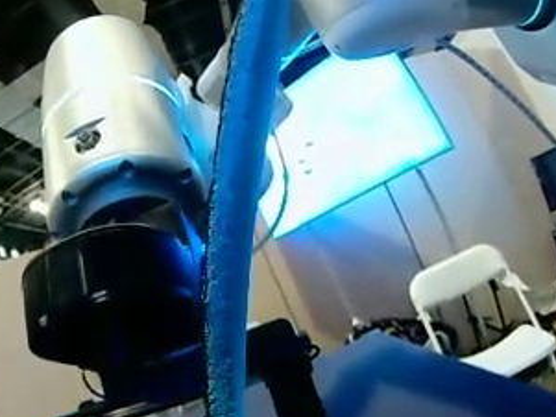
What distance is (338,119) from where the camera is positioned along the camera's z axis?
181.4 centimetres

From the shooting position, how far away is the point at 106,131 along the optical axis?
19.2cm

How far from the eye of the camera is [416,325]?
4.918ft

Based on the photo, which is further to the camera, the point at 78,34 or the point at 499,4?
the point at 499,4

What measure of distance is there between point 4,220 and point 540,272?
7.97 meters

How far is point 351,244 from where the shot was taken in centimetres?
211.4

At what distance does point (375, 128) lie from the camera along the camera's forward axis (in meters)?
1.73

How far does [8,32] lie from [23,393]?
4.19m

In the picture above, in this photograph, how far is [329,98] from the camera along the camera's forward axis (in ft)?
5.98

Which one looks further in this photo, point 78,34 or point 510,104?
point 510,104

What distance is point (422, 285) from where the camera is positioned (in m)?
1.43

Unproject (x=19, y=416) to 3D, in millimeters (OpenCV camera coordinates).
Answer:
(-1636, 1251, 1808)

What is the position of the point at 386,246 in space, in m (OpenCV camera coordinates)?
(0.605, 0.193, 2.106)

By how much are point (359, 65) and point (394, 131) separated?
0.35m

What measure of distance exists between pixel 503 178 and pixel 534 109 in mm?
720

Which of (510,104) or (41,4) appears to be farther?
(41,4)

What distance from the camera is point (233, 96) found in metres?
0.06
